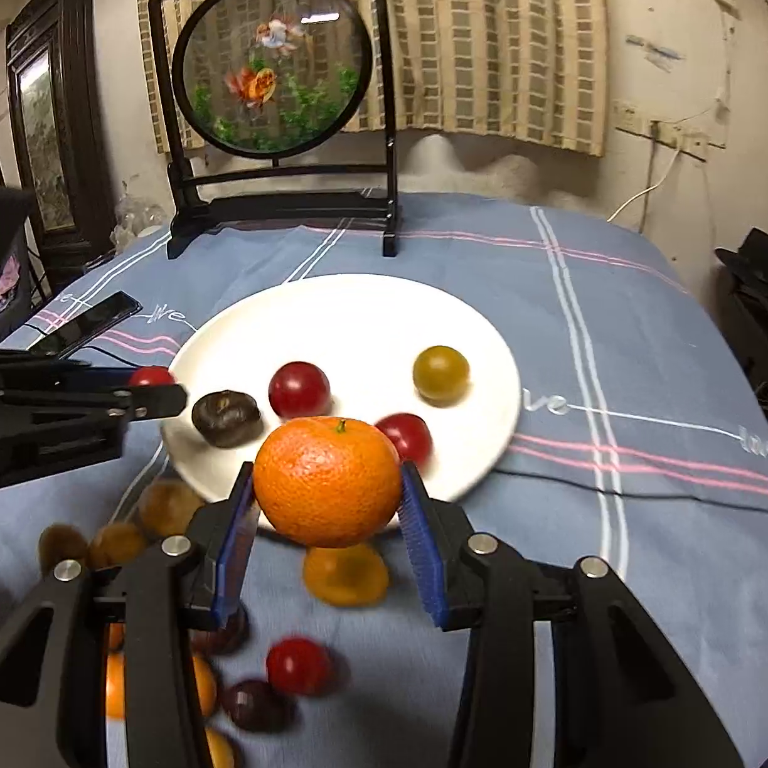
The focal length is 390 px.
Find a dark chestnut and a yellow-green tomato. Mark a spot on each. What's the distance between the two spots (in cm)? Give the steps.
Dark chestnut: pixel (224, 408), depth ≈ 24.9 cm
Yellow-green tomato: pixel (441, 374), depth ≈ 24.9 cm
Gap across the image ≈ 14.5 cm
Depth gap = 24.9 - 24.9 = 0.0 cm
Total distance = √(gap across the image² + depth gap²) = √(14.5² + 0.0²) = 14.5 cm
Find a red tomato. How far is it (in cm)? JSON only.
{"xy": [297, 666], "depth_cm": 12.9}
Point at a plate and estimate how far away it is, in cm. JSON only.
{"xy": [336, 316], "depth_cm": 35.3}
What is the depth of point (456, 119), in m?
0.81
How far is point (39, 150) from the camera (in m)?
1.14
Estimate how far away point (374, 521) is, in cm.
9.7
